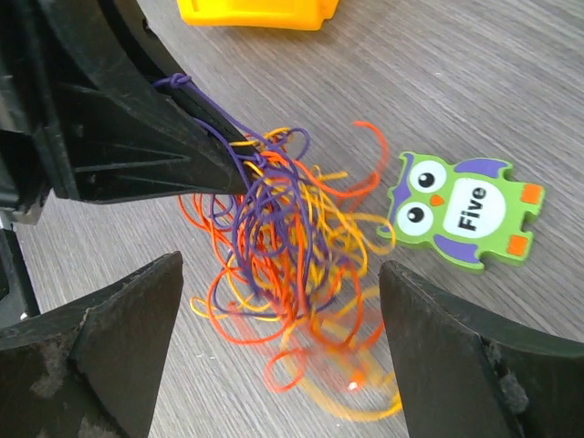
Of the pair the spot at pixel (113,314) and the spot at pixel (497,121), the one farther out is the spot at pixel (497,121).
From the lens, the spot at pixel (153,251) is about 29.3 cm away.
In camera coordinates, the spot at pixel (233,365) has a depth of 24.2 cm.
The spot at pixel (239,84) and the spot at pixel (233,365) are 20.0 cm apart.
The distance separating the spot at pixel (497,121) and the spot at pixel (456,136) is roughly 2.1 cm.
